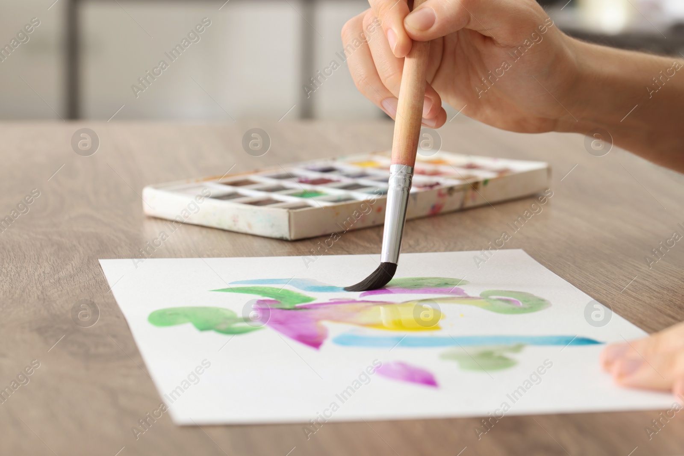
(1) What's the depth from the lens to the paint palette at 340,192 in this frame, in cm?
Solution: ~65.9 centimetres
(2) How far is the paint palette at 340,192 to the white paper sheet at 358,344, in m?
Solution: ~0.211 metres
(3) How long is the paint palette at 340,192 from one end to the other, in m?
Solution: ~0.252 metres
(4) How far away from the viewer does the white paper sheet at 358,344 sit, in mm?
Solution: ~461 millimetres
